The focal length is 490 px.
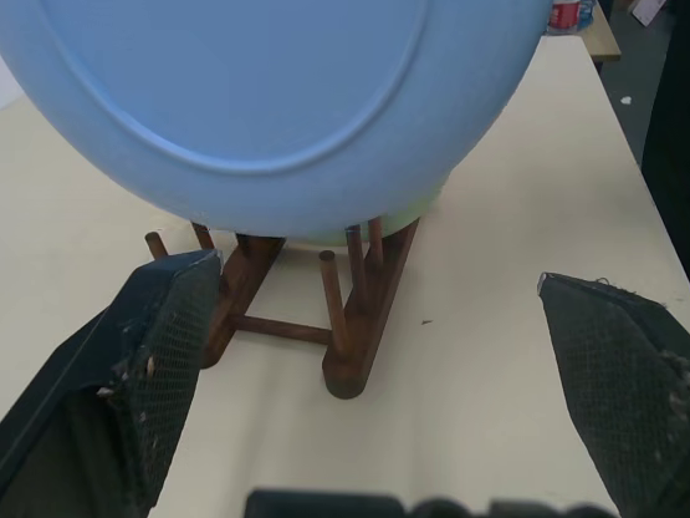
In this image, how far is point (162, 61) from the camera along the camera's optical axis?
0.147 meters

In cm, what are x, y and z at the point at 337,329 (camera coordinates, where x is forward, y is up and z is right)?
(24.1, -3.4, -0.4)

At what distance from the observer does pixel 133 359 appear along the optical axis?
63mm

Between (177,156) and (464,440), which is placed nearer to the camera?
(177,156)

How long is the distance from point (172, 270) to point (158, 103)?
9.5cm

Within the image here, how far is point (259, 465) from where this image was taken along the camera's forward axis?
0.242 m

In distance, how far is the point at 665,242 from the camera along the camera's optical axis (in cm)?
32.1

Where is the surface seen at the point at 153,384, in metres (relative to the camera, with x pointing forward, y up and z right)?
(0.069, -0.018, -0.027)

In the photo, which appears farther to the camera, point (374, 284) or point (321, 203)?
point (374, 284)

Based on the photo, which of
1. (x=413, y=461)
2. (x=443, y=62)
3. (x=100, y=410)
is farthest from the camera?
(x=413, y=461)

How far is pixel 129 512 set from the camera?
0.231ft

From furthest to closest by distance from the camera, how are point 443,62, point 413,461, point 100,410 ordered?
1. point 413,461
2. point 443,62
3. point 100,410

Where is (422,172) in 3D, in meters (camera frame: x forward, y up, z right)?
(0.162, 0.029, 0.025)

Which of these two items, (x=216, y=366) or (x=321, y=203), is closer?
(x=321, y=203)

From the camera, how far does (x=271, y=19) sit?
0.441 ft

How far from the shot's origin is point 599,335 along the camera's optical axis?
81 millimetres

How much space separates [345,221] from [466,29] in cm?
7.6

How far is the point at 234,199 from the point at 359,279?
0.101 meters

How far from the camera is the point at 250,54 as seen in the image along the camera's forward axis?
14.1 cm

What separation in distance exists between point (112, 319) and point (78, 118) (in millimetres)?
121

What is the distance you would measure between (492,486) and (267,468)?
106 mm

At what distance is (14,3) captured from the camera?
14.2 centimetres

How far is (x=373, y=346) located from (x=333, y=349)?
0.021 meters
